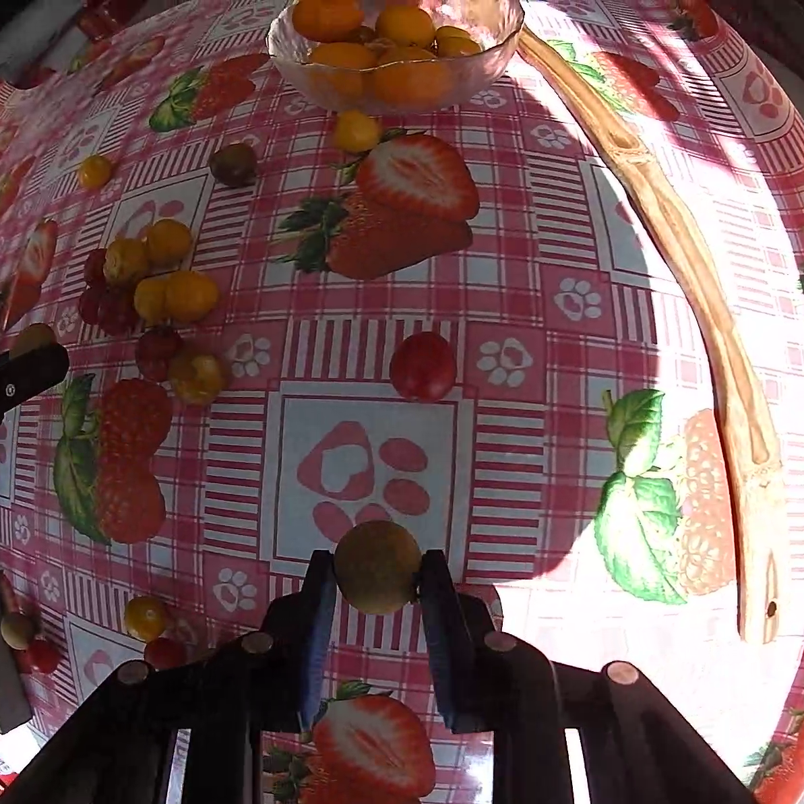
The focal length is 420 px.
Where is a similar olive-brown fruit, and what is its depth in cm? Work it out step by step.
Location: (378, 559)
Opposite edges: (377, 520), (377, 614)
Span in pixels = 614 - 520 = 94 px
True span ≈ 2.7 cm
Distance = focal length × true span / span in pixels = 420 × 2.7 / 94 = 12.1 cm
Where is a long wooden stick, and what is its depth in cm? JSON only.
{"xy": [688, 269], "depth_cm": 12.2}
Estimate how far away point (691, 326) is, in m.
0.13
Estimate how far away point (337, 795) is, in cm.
14.5
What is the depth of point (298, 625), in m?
0.08
